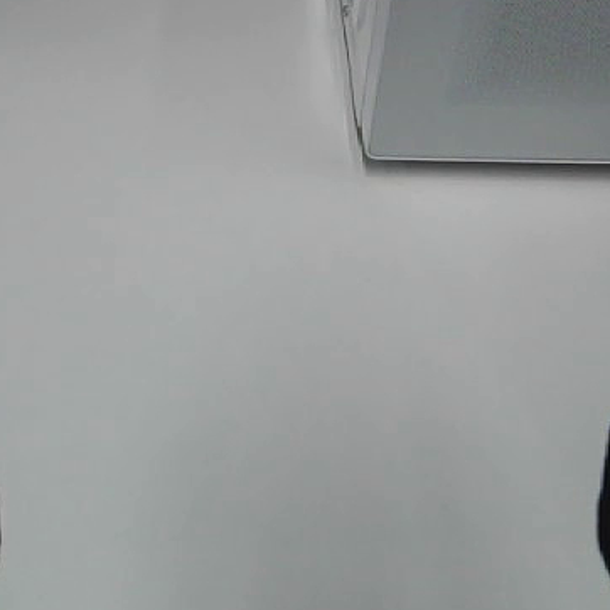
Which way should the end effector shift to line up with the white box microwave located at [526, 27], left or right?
right

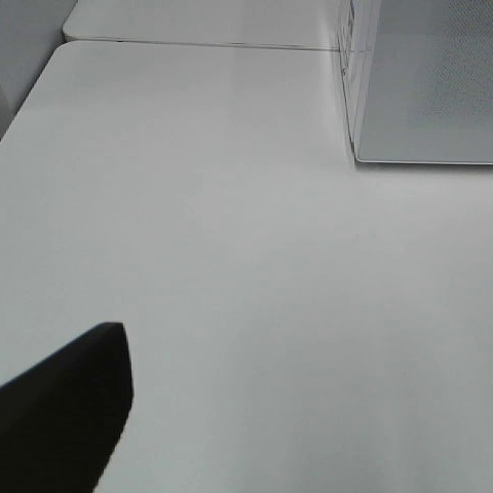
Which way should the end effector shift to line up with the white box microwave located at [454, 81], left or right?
right

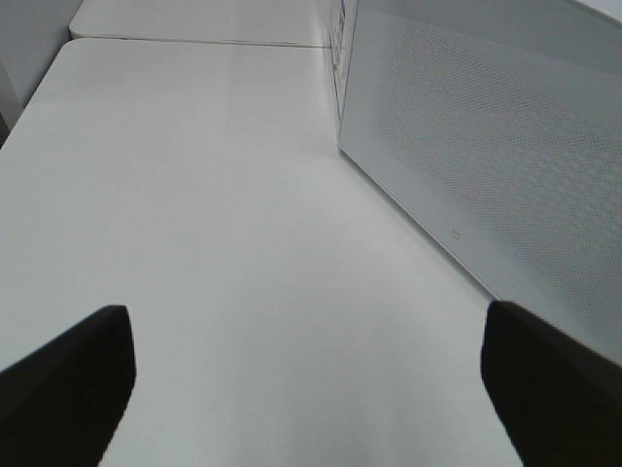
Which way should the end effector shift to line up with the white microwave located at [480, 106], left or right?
right

